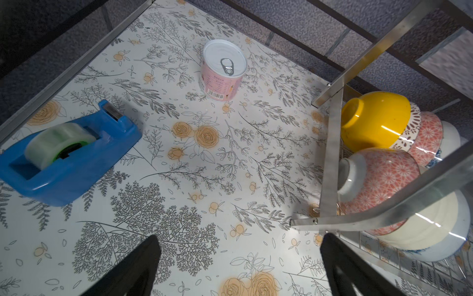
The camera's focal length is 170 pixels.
From where the picture was taken, the pink-and-white can is about 26.0cm away.
The pink patterned bowl near (381, 176) lies roughly 19.6cm from the fingertips.
To point right at the pink-and-white can, the image-frame shift for the gripper is up.
Getting the fingertips onto the yellow bowl near (376, 120) requires moving 21.0cm to the right, 0.8cm up and 18.1cm forward.
The blue tape dispenser is positioned to the gripper's left.
Relative to the gripper, the rack post is on the right.
The cream bowl near (422, 225) lies ahead of the gripper tips, along the gripper axis, by 7.0cm.
